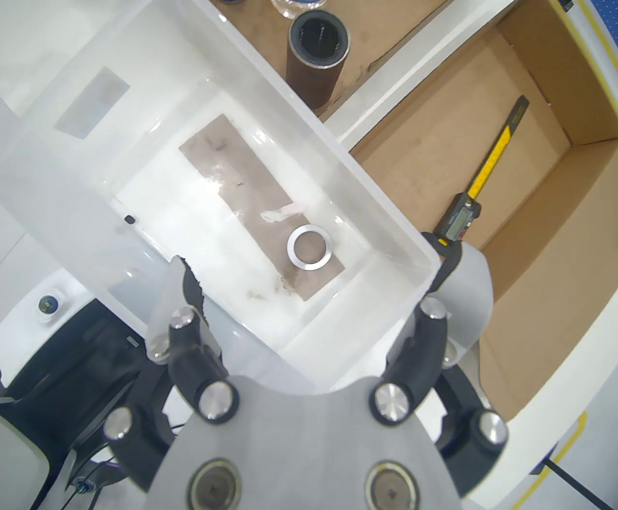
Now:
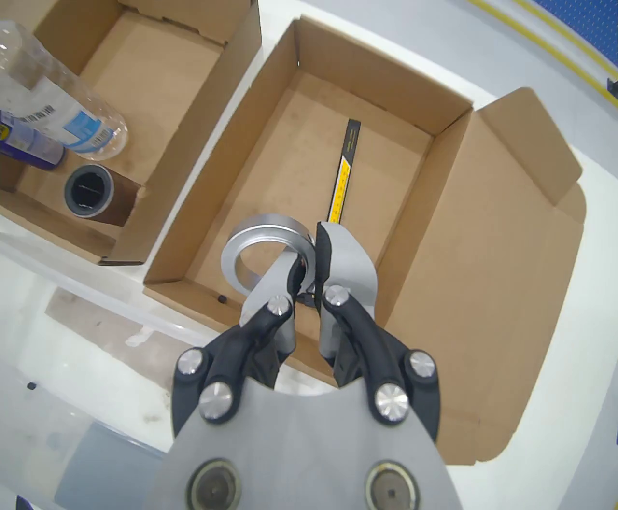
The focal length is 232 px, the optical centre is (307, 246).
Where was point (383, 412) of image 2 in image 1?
on the gripper
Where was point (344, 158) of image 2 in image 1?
[507, 127]
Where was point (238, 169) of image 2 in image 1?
[421, 92]
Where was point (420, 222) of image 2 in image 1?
[560, 208]
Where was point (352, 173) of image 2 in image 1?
[508, 144]
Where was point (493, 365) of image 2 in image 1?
[538, 347]
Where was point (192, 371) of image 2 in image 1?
on the gripper
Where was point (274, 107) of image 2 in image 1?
[468, 50]
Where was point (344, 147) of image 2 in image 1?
[510, 118]
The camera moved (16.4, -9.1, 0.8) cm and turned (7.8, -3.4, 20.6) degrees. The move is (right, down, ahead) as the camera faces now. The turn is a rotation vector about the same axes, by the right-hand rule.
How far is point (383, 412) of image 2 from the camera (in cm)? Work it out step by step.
In image 1: it moves with the camera, so can't triangulate
Depth by eye ~ 5.4 cm
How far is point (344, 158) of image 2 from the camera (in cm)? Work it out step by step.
In image 1: (507, 127)
Lens distortion: too large to triangulate
Depth by eye ~ 28.0 cm
